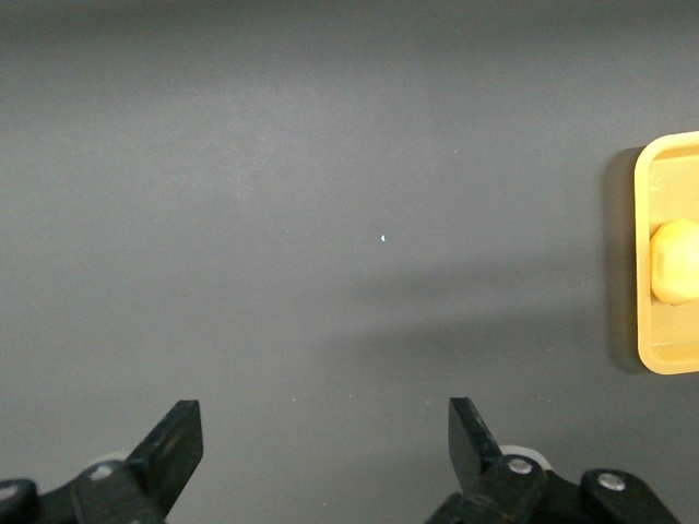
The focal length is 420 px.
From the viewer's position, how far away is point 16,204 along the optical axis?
46.4 cm

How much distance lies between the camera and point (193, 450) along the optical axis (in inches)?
5.68

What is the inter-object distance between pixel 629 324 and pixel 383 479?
34.7 cm

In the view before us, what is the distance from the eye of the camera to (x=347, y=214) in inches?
18.50

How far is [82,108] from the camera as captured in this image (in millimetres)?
450

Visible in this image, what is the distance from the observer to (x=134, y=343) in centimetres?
49.0

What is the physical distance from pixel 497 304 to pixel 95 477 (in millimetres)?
448

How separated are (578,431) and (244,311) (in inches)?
16.83

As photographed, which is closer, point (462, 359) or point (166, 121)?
point (166, 121)

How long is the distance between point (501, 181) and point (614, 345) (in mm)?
238

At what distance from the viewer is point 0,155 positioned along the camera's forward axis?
456 millimetres

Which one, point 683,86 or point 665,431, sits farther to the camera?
point 665,431

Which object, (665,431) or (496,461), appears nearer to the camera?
(496,461)

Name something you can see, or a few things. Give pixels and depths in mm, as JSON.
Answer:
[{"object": "potato", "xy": [677, 260], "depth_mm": 433}]

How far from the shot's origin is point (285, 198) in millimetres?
467

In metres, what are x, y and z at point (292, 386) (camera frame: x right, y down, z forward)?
(-0.072, 0.142, 0.500)

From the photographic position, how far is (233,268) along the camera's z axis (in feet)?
1.568

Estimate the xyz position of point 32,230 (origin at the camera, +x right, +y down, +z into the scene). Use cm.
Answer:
(-35.9, -4.0, 46.9)
